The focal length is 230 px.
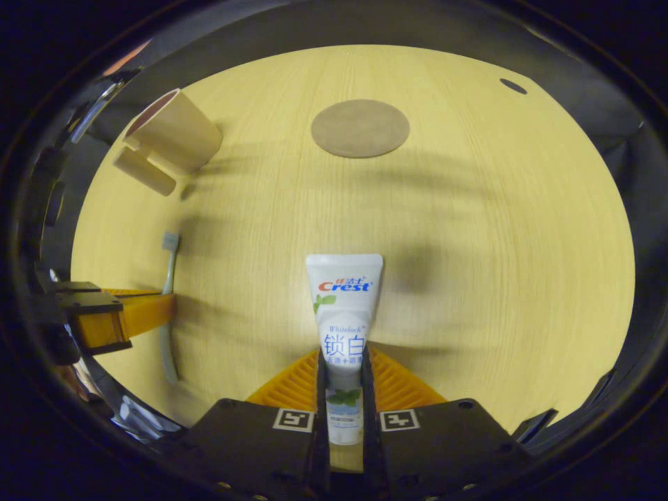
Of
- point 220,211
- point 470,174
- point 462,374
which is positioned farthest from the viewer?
point 220,211

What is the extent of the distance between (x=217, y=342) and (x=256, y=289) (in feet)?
0.211

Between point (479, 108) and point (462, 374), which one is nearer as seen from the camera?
point (462, 374)

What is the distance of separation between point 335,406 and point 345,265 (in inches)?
4.28

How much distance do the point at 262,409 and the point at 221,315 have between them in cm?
10.7

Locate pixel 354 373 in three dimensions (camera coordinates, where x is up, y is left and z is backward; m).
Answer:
(-0.086, -0.011, -0.119)

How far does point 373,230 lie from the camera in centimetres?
14.7

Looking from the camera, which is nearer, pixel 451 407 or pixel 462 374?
pixel 451 407

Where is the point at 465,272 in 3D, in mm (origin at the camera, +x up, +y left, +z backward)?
(-16, -87, -130)

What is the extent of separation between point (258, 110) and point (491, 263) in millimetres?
286

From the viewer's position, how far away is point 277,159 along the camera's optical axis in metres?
0.174

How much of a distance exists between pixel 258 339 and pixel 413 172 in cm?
17.9

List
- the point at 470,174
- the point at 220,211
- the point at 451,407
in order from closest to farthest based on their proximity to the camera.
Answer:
the point at 451,407 → the point at 470,174 → the point at 220,211

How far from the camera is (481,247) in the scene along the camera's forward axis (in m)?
0.131

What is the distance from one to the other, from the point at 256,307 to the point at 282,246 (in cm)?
5.2

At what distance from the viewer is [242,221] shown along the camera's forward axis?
0.166 meters

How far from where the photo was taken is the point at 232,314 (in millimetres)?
151

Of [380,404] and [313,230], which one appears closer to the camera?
[380,404]

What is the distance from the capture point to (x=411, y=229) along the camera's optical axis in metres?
0.142

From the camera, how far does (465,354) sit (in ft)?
0.387

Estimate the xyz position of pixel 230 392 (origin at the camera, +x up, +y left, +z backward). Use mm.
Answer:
(-134, 90, -139)

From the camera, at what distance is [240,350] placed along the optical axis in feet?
0.474

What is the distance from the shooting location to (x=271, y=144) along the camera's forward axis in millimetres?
180
